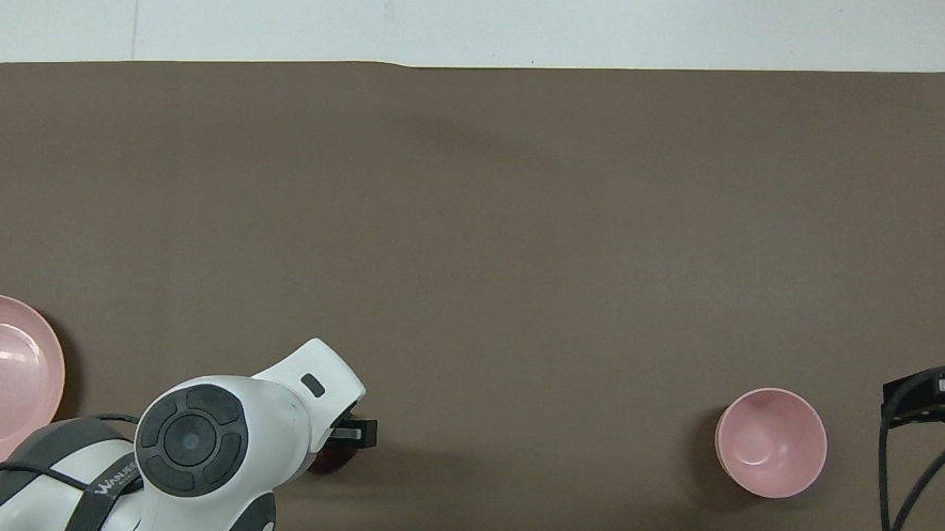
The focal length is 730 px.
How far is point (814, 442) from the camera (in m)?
0.828
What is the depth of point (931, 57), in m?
0.942
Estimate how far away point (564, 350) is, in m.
0.885
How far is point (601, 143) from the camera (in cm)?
92.1
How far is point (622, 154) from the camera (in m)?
0.919
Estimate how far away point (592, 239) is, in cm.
90.0
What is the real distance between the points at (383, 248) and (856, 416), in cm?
60.3
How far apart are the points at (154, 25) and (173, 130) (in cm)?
14.6
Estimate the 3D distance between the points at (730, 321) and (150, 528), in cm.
69.8
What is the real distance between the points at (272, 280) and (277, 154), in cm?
16.3
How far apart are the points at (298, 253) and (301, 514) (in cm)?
31.2
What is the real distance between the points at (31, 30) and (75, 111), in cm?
12.6
